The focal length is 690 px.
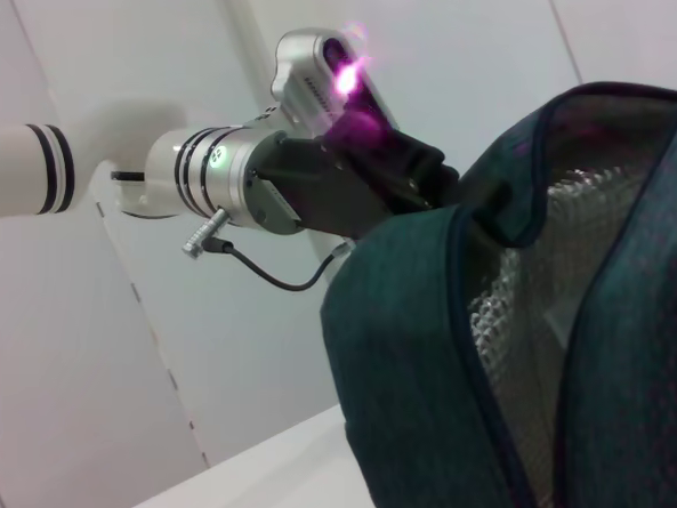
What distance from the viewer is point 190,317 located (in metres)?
1.15

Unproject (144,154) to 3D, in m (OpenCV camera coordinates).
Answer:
(-0.135, -0.069, 0.485)

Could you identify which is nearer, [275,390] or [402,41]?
[402,41]

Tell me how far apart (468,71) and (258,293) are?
1.892 feet

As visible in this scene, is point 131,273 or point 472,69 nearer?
point 472,69

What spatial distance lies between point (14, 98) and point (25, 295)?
32.6cm

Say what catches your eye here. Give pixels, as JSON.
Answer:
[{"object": "bag", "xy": [424, 362]}]

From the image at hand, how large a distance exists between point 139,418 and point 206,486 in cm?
59.3

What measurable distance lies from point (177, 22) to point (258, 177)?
92.8cm

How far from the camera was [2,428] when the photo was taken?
3.521ft

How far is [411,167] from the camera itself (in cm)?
29.9

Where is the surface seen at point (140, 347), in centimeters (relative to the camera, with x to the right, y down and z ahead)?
(-32.0, 15.2, 112.5)

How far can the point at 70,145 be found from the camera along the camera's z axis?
1.502 feet

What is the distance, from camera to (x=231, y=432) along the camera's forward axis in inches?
45.09

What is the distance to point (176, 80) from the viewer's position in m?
1.20

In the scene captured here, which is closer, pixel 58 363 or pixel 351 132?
pixel 351 132

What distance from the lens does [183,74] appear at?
119.9 cm

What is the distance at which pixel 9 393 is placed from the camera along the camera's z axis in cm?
107.9
